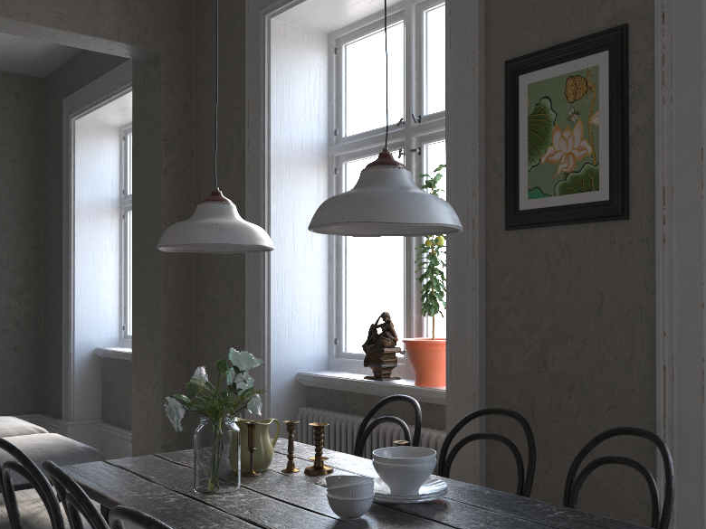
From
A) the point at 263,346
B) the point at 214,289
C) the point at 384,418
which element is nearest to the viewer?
the point at 384,418

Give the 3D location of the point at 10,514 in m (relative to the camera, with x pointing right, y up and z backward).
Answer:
(-1.01, -0.75, -2.43)

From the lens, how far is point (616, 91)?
251 cm

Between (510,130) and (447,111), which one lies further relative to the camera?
(447,111)

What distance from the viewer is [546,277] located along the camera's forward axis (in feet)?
8.98

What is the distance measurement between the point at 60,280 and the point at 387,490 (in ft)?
18.0

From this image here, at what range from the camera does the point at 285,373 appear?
4.26 metres

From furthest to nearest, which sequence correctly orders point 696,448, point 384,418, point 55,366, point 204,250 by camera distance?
1. point 55,366
2. point 384,418
3. point 204,250
4. point 696,448

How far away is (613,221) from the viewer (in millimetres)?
2522

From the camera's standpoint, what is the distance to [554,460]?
2.68 meters

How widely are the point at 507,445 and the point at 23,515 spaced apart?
11.5 feet

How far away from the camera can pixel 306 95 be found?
4.40 metres

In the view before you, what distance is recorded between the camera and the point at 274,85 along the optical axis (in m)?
4.29

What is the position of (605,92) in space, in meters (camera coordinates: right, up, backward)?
(0.81, 0.55, -2.55)

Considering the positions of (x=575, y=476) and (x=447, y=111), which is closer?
(x=575, y=476)

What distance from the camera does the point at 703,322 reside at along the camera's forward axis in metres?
2.22

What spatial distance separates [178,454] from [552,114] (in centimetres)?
179

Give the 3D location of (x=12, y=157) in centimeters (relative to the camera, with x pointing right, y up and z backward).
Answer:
(-298, 93, -731)

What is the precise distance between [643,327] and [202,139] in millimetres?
3207

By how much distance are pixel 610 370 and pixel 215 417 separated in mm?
1237

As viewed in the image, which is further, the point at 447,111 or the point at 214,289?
the point at 214,289

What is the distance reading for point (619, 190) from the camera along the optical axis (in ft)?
8.16

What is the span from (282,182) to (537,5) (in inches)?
73.2
